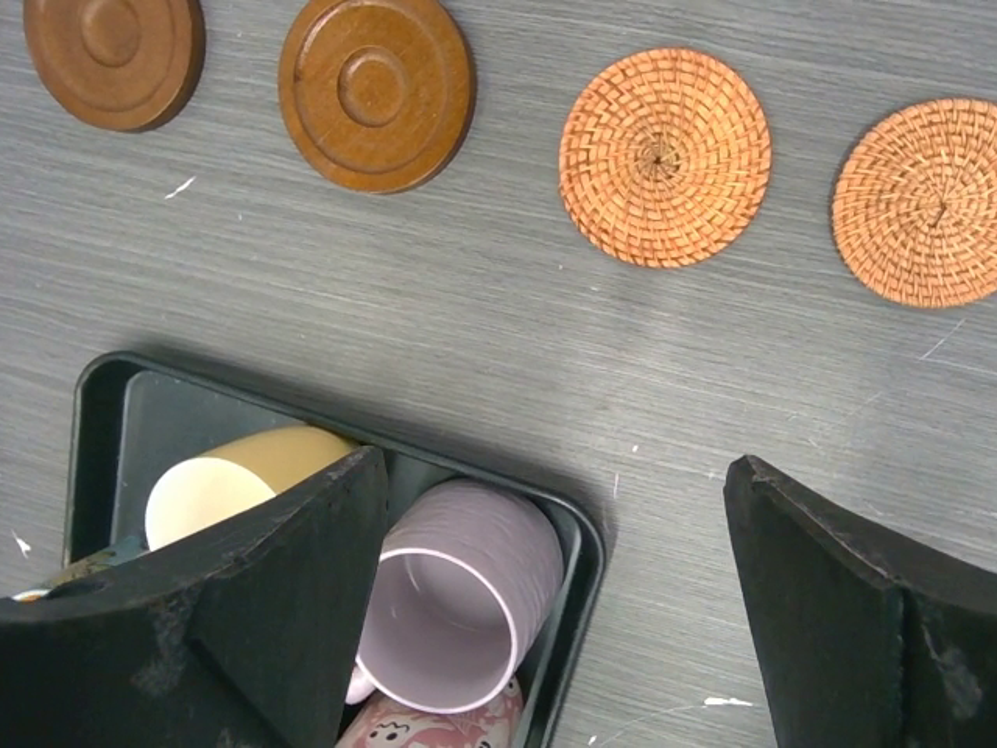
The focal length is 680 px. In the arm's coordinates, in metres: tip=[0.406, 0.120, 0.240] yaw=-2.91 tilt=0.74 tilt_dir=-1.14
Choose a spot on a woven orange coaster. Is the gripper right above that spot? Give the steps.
Woven orange coaster: at (665, 133)
Going straight down, the gripper lands at: (634, 353)
Error right in the image ≈ 0.015 m
Error up in the image ≈ 0.113 m
Image right, in the arm's axes = (cos(yaw), sin(yaw)) = (cos(-2.91), sin(-2.91)) = (-0.973, -0.230)
Image up, in the arm's axes = (-sin(yaw), cos(yaw)) = (0.230, -0.973)
Move = error right · image right + error up · image up = 0.015 · (-0.973, -0.230) + 0.113 · (0.230, -0.973) = (0.011, -0.113) m
Goal = tip + move = (0.406, 0.120) + (0.011, -0.113) = (0.417, 0.007) m
Distance to move = √(0.011² + (-0.113)²) = 0.114 m
Lined up (within 0.02 m)? 0.114 ≥ 0.02, so no
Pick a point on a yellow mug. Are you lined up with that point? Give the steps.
Yellow mug: at (225, 482)
Going straight down, the gripper lands at: (634, 353)
Error right in the image ≈ -0.183 m
Error up in the image ≈ -0.053 m
Image right, in the arm's axes = (cos(yaw), sin(yaw)) = (cos(-2.91), sin(-2.91)) = (-0.973, -0.230)
Image up, in the arm's axes = (-sin(yaw), cos(yaw)) = (0.230, -0.973)
Move = error right · image right + error up · image up = -0.183 · (-0.973, -0.230) + (-0.053) · (0.230, -0.973) = (0.166, 0.094) m
Goal = tip + move = (0.406, 0.120) + (0.166, 0.094) = (0.572, 0.214) m
Distance to move = √(0.166² + 0.094²) = 0.191 m
Lined up (within 0.02 m)? 0.191 ≥ 0.02, so no
